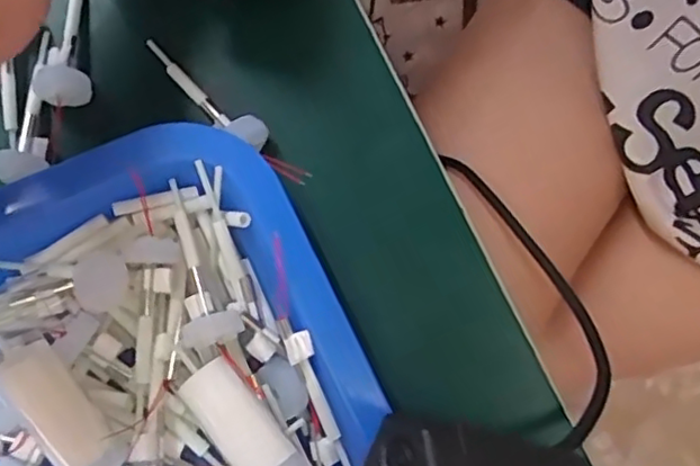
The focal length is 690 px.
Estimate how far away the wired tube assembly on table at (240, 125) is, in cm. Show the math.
Edge pixels: (159, 61), (310, 176)
Actual size ≈ 7.2 cm
Size in pixels = √((310 − 159)² + (176 − 61)²) = 190 px
Depth = focal length × actual size ÷ size in pixels = 690 × 7.2 ÷ 190 = 26.1 cm
